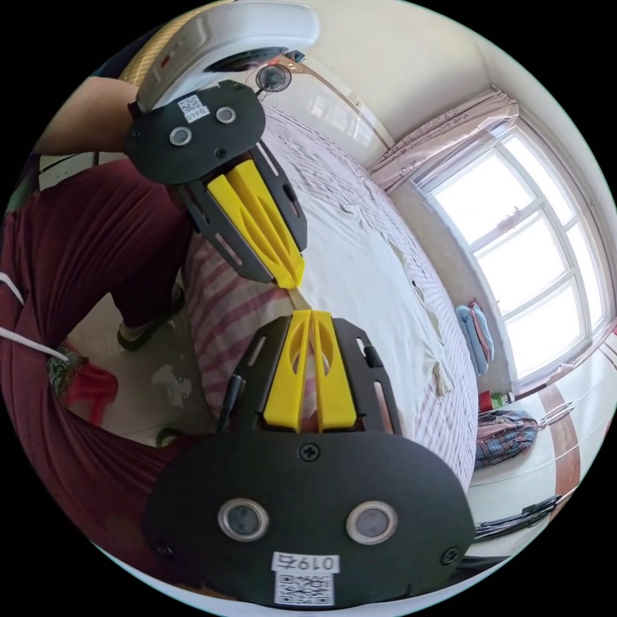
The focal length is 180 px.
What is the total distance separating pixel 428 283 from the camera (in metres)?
1.021

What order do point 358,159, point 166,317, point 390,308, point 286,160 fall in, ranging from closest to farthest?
1. point 390,308
2. point 286,160
3. point 166,317
4. point 358,159

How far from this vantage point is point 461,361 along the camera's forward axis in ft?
2.980

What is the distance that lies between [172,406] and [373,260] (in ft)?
2.966

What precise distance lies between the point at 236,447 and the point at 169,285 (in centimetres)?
47.8

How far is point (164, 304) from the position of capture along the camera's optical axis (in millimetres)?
462

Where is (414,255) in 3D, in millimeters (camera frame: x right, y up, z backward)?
(757, 418, -1141)

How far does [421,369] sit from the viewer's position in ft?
1.353

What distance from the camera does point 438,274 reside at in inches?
74.18

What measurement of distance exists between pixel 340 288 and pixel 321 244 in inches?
4.00

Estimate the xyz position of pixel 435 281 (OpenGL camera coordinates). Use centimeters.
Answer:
(106.5, 26.8, -130.8)

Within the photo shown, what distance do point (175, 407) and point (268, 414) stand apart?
787 millimetres

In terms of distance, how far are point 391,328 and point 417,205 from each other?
237.5cm

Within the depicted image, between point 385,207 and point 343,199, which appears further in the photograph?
point 385,207

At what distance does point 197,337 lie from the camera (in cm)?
33.2

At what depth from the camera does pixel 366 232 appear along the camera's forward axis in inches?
23.66

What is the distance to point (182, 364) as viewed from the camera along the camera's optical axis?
641mm

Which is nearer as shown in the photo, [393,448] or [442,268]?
[393,448]

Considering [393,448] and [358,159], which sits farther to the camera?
[358,159]

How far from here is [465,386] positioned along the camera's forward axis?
78.3 cm

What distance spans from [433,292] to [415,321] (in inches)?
28.44

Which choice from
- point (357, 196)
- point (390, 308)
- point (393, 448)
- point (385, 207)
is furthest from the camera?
point (385, 207)

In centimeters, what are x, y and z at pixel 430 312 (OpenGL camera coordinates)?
(52.8, 0.6, -68.8)
